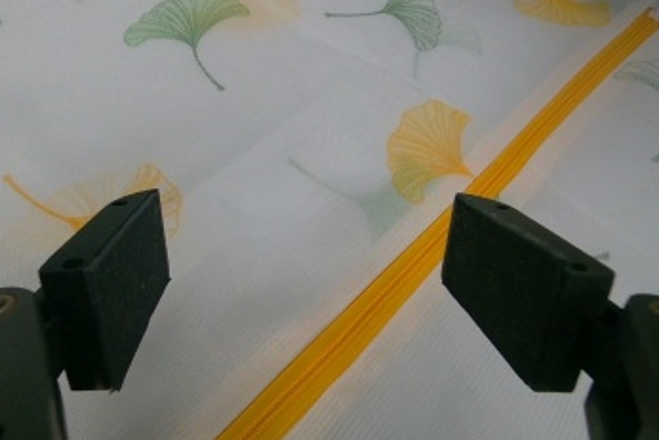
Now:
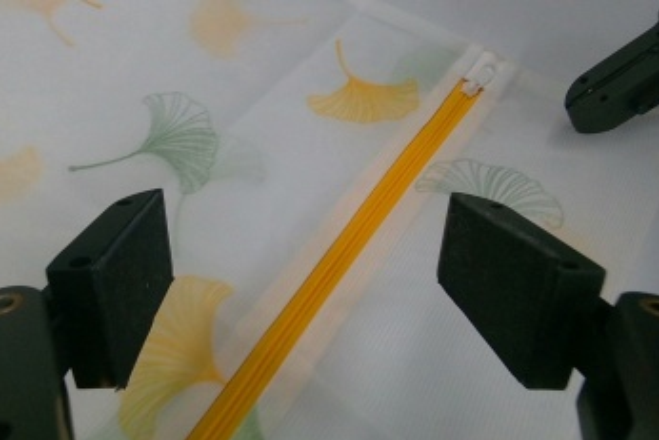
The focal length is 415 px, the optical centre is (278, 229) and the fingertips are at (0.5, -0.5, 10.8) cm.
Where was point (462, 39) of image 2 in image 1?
out of view
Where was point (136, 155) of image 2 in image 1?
[379, 13]
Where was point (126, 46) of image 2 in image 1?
out of view
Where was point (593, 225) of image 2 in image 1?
out of view
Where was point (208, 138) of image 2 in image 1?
[432, 15]
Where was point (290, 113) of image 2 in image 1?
[500, 9]
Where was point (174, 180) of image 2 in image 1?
[409, 39]
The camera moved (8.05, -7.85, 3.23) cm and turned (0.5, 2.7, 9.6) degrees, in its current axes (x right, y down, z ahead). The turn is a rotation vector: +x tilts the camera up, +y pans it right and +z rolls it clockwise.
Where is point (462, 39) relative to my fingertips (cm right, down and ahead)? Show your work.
In image 1: out of view, so can't triangulate
Depth by eye ≈ 22.8 cm
Right of the camera ≈ 10.2 cm
Down from the camera ≈ -10.6 cm
Offset = (right, down, depth) - fingertips = (10.2, -10.6, 22.8) - (0.5, -0.5, 10.8) = (9.7, -10.1, 12.0) cm
Would closing now pinch that exact spot? no
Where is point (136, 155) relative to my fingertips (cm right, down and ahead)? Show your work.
In image 1: (379, 13)
Lens distortion: small
Corrected for the turn = (379, 13) rotated by (-0.5, -2.7, -9.6) degrees = (322, 7)
Disparity in x = 322 - 136 = 186 px
Pixels from centre = 322 - 278 = 44 px
Depth = (focal length * move right - pixels from centre * move ahead) / disparity = (415 * 8.05 - 44 * 3.23) / 186 = (3340.75 - 142.12) / 186 = 3198.63 / 186 = 17.2 cm
Right of the camera = (x - centre x) * depth / focal length = (136 - 278) * 17.2 / 415 = -5.9 cm
Down from the camera = (y - centre y) * depth / focal length = (155 - 229) * 17.2 / 415 = -3.1 cm
Offset = (right, down, depth) - fingertips = (-5.9, -3.1, 17.2) - (0.5, -0.5, 10.8) = (-6.4, -2.6, 6.4) cm
Would closing now pinch that exact spot? no
